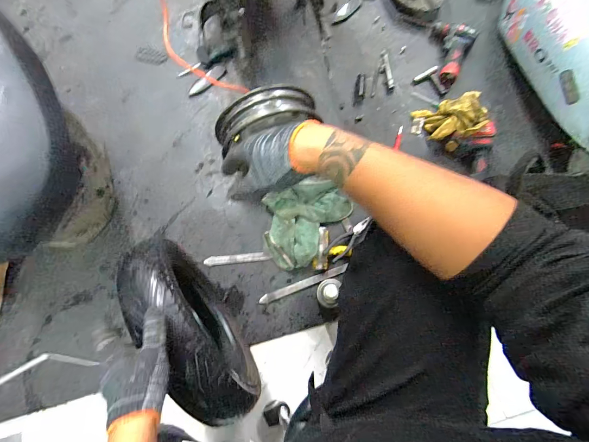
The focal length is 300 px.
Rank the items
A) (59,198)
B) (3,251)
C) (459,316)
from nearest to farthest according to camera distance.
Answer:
(459,316), (3,251), (59,198)

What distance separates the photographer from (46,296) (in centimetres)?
81.5

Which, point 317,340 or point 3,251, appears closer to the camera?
point 3,251

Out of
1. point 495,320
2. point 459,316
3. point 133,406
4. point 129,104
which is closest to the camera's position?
point 495,320

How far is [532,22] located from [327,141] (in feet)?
2.78

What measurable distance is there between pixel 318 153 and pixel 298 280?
53.8 cm

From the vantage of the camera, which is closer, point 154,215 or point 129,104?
point 154,215

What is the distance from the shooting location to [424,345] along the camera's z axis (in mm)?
326

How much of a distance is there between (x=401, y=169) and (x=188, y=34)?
106.4 centimetres

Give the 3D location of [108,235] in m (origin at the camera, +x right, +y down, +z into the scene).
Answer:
(-0.518, 0.042, 0.849)

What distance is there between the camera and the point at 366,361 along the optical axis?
1.257ft

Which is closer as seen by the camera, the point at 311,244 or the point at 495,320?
the point at 495,320

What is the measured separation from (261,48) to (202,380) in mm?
962

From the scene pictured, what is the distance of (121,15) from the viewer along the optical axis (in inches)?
39.90

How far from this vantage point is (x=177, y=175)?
2.941ft

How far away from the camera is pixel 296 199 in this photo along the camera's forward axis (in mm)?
810

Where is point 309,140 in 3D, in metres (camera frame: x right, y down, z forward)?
(0.016, -0.084, 0.318)

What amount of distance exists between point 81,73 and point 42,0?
411 mm

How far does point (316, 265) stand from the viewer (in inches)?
31.05

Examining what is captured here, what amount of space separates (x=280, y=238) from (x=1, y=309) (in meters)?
0.76

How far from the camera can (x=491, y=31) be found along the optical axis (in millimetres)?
934

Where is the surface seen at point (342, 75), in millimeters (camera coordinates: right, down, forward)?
(149, -453, 950)

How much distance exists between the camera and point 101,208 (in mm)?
814
